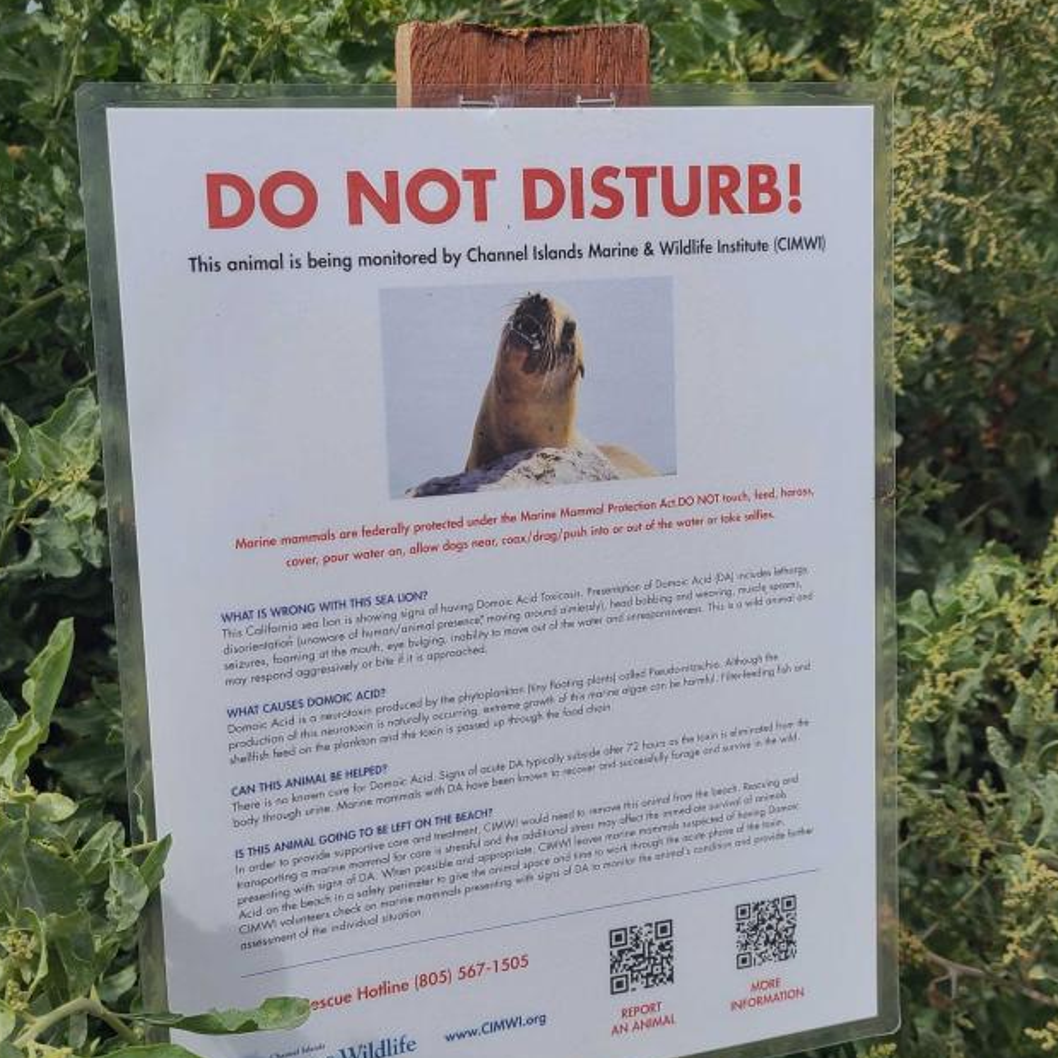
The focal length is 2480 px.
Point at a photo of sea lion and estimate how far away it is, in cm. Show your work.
Position in the image: (527, 385)
Opposite edges: (383, 395), (674, 371)
Size in the image = √((674 - 383)² + (395 - 371)²) = 292 px
Actual size ≈ 8.3 cm
Depth = focal length · actual size / size in the image = 2480 · 8.3 / 292 = 70.5 cm
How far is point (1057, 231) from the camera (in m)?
0.97
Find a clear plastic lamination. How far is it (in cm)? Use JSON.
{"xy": [156, 684], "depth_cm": 67.7}
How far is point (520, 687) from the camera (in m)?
0.72
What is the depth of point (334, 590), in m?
0.69
